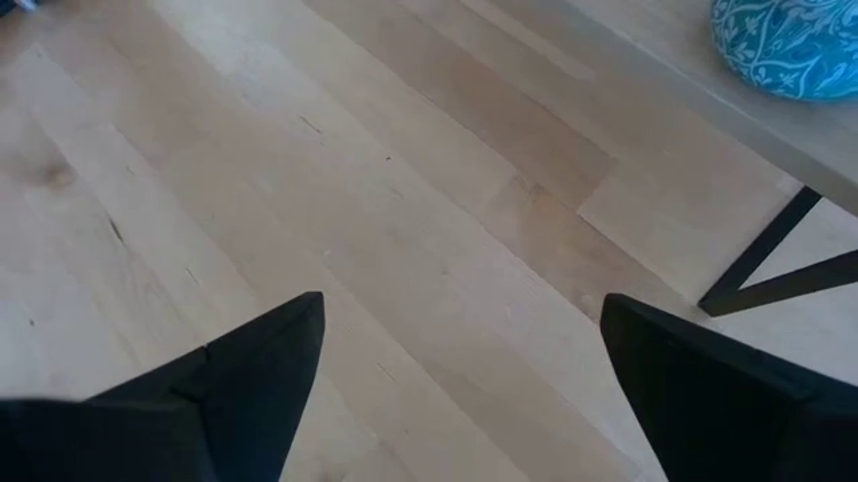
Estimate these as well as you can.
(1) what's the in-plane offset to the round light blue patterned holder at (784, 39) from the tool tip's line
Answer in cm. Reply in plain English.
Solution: The move is 8.5 cm to the right and 6.5 cm up.
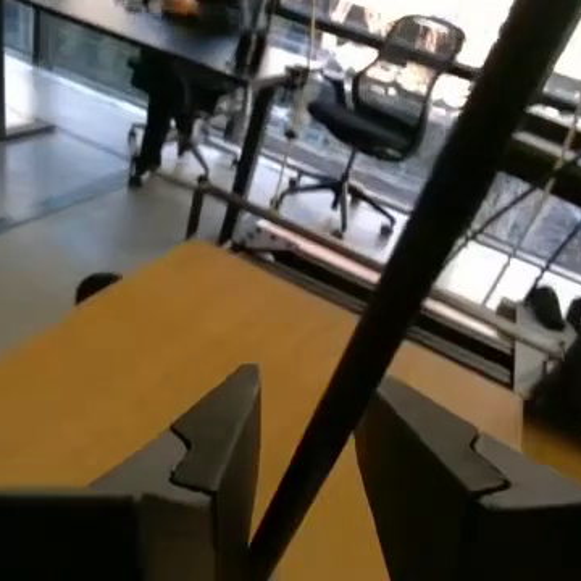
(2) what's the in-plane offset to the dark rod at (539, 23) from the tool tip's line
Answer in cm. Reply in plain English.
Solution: The move is 1.5 cm to the right and 6.2 cm up.
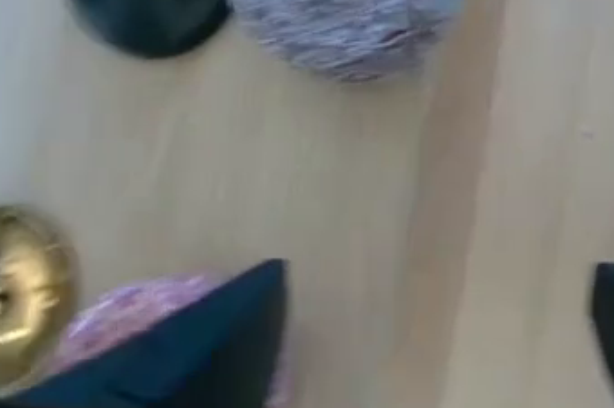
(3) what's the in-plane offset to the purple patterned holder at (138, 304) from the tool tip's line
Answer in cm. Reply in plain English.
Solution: The move is 7.6 cm to the left and 2.8 cm down.
